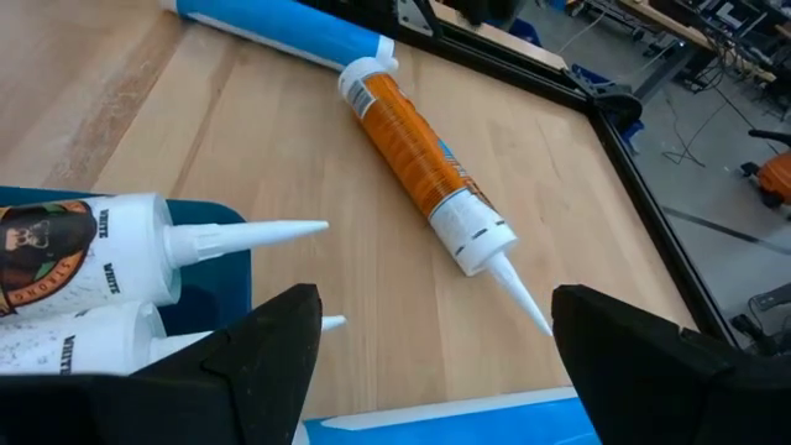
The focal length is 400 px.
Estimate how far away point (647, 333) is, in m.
0.071
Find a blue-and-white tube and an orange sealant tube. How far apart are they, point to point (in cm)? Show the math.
Blue-and-white tube: at (281, 24), depth: about 36.2 cm
Orange sealant tube: at (473, 230), depth: about 29.0 cm
Difference across the image: about 24.6 cm
Depth difference = 36.2 - 29.0 = 7.2 cm
Distance = sqrt(difference across the image^2 + depth difference^2) = sqrt(24.6^2 + 7.2^2) = 25.6 cm
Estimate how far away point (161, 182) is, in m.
0.266
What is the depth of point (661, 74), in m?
2.684
